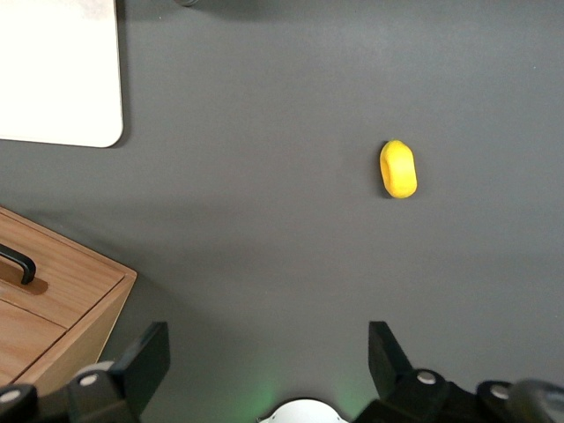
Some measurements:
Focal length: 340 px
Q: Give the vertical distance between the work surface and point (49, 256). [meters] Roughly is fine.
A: 0.06
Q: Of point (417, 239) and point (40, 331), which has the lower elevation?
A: point (417, 239)
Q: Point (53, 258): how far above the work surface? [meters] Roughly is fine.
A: 0.06
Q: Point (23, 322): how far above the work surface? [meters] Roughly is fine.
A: 0.18
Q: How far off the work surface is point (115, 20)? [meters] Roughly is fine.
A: 0.00
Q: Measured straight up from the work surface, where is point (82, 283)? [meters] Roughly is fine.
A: 0.08
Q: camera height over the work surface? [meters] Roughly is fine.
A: 0.51
